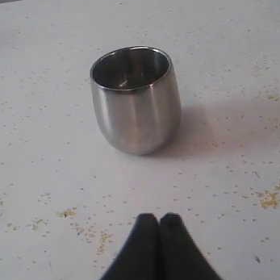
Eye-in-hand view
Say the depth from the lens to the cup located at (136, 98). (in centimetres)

30.5

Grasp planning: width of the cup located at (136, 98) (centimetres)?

7.3

